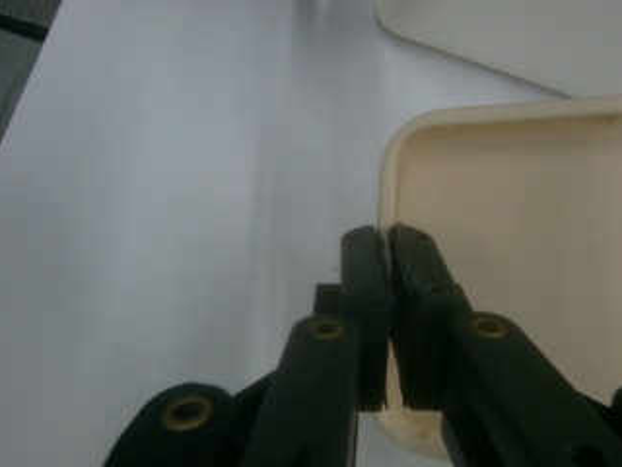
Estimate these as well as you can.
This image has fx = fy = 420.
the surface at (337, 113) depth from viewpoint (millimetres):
185
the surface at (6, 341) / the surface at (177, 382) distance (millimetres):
49
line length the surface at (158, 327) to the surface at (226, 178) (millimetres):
58
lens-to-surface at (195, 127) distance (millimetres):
164
